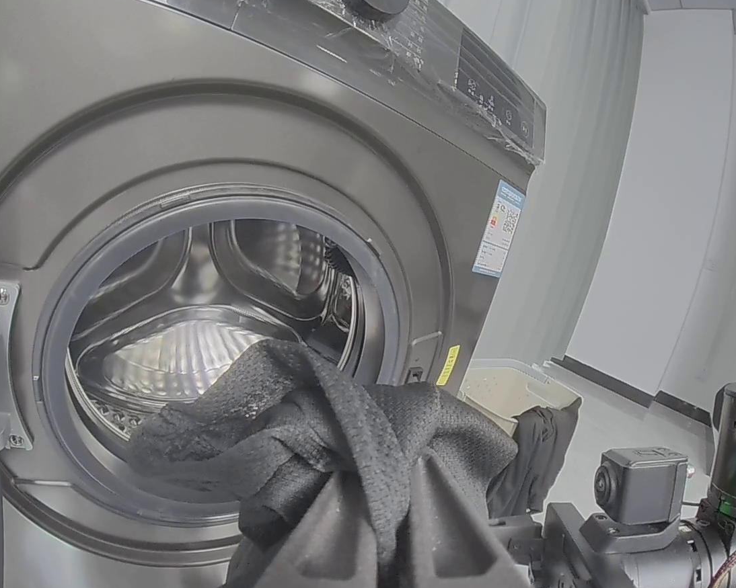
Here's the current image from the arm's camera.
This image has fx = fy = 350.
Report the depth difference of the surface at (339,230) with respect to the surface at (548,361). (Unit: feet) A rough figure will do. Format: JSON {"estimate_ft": -6}
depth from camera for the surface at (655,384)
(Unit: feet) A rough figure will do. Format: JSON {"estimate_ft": 6}
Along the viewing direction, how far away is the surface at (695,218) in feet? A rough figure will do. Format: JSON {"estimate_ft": 6}
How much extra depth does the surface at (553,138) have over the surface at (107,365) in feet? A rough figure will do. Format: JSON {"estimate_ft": 3}
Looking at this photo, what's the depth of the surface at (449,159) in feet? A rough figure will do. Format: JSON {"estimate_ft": 1}
